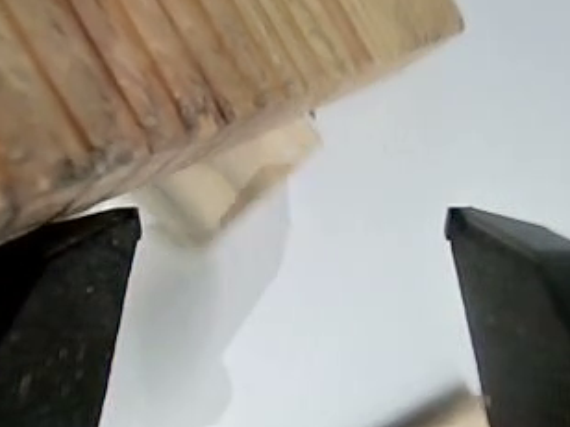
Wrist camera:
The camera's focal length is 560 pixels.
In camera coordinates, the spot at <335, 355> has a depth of 135 mm.
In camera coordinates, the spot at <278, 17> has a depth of 101 mm.
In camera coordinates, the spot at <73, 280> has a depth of 78 mm.
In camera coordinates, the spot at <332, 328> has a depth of 136 mm.
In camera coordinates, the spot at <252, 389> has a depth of 123 mm.
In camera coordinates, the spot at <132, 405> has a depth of 111 mm.
